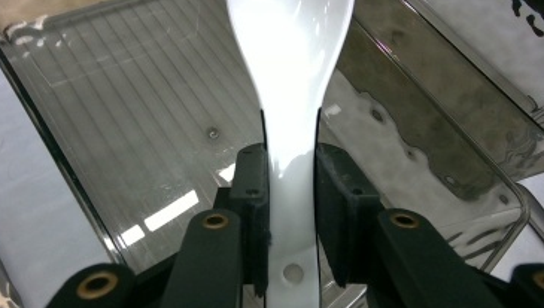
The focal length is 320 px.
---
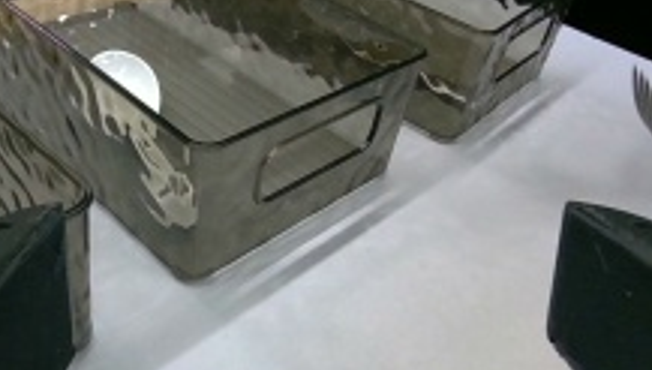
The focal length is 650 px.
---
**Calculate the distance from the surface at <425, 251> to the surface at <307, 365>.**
approx. 0.098 metres

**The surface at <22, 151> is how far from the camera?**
approx. 0.231 metres

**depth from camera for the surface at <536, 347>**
approx. 0.298 metres

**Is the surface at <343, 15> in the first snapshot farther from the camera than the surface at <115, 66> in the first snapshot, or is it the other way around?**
the surface at <115, 66> in the first snapshot

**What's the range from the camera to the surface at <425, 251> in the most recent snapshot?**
approx. 0.334 metres

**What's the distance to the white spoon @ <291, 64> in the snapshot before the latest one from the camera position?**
approx. 0.088 metres

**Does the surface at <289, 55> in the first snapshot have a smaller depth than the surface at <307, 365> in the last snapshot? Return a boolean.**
true

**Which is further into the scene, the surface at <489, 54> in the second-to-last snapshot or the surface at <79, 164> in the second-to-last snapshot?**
the surface at <489, 54> in the second-to-last snapshot

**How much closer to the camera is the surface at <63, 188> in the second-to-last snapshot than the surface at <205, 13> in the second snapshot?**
0.271 metres

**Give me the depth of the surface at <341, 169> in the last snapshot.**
approx. 0.330 metres

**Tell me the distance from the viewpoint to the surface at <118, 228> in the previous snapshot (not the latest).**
approx. 0.166 metres

